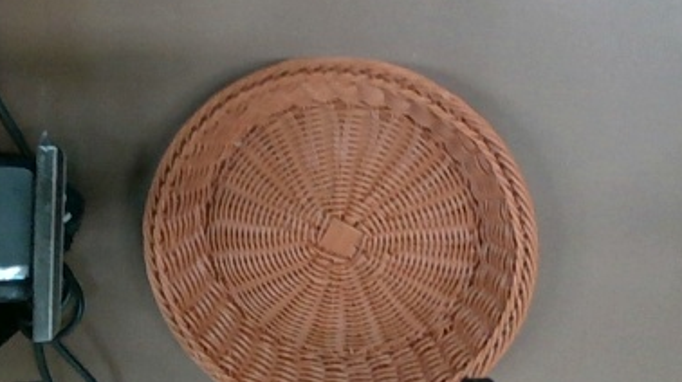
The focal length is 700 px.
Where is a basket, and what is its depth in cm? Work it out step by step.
Position in the image: (343, 229)
Endpoints: (145, 242), (536, 242)
Size in pixels = 536 - 145 = 391 px
Real size ≈ 28.9 cm
Distance = focal length · real size / size in pixels = 700 · 28.9 / 391 = 51.7 cm
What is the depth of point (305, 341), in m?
0.583
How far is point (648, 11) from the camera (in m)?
0.509
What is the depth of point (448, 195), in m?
0.541
